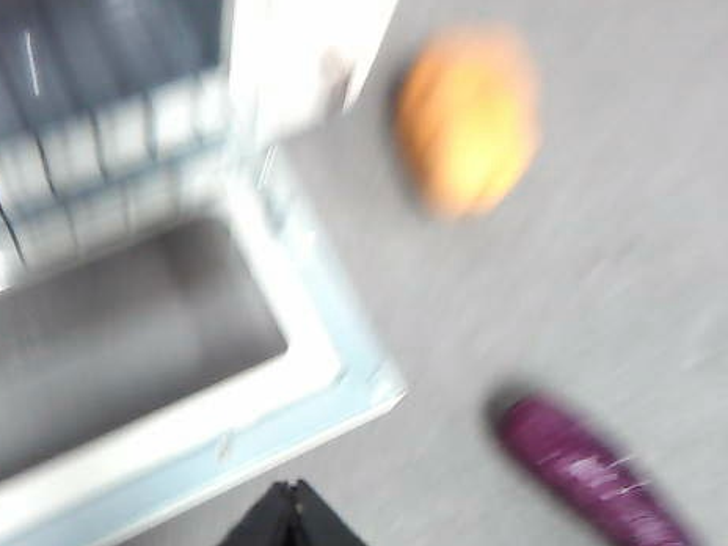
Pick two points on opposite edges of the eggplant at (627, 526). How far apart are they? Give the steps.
Physical size ≈ 3.3 cm
Endpoints: (612, 542), (656, 498)
Apparent size = √((656 − 612)² + (542 − 498)²) = 62 px
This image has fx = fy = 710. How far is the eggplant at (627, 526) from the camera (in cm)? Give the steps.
Depth = focal length × physical size / apparent size = 710 × 3.3 / 62 = 37.8 cm
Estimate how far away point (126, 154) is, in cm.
33.7
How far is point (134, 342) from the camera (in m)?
0.396
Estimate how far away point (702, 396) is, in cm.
41.8
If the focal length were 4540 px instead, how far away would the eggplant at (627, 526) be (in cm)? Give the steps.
Depth = focal length × physical size / apparent size = 4540 × 3.3 / 62 = 241.6 cm
